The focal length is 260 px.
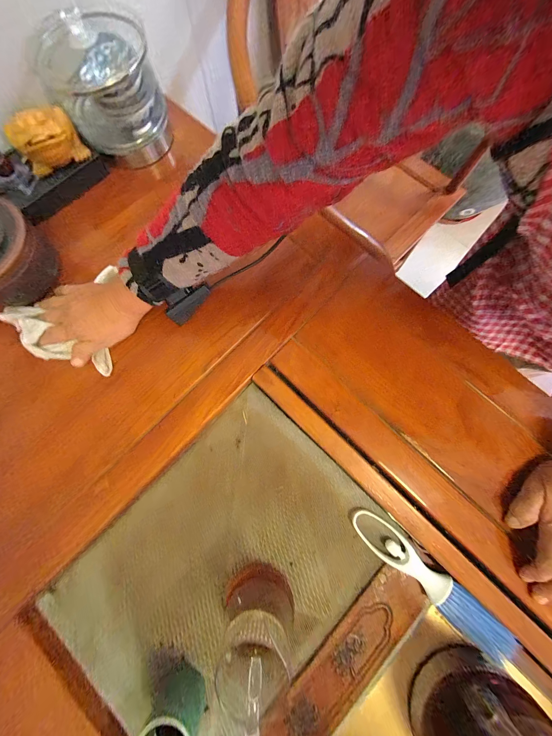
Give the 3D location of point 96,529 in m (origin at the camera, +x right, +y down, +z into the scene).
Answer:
(-0.233, 0.209, 0.332)

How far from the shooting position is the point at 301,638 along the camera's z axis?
0.328 metres

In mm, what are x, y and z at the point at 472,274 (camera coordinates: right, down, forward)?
(379, -180, 495)

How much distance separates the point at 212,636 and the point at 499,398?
0.504m

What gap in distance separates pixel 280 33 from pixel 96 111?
0.479 m

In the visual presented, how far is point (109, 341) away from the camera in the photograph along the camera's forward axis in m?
0.356

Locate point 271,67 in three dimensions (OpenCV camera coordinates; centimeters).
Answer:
(-1.0, -69.8, 59.5)

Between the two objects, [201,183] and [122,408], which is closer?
[201,183]

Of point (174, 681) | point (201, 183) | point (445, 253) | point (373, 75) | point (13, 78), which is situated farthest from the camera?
point (445, 253)

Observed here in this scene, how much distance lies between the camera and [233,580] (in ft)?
1.118

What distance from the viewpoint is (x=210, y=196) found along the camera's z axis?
0.777 feet

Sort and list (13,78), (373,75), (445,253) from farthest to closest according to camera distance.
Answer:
(445,253)
(13,78)
(373,75)

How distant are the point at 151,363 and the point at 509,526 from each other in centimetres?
52.2

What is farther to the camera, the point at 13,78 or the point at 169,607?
the point at 13,78

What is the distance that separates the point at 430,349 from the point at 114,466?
1.572 feet

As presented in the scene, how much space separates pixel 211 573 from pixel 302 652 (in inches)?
5.74

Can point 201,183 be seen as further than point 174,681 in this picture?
No

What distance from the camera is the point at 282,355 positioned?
0.377m

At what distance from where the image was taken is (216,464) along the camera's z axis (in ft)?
1.249

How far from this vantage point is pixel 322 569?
0.346 metres

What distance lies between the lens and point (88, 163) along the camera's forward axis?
43.0 centimetres

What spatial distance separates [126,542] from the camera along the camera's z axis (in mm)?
361

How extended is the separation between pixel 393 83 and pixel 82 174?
0.523 metres
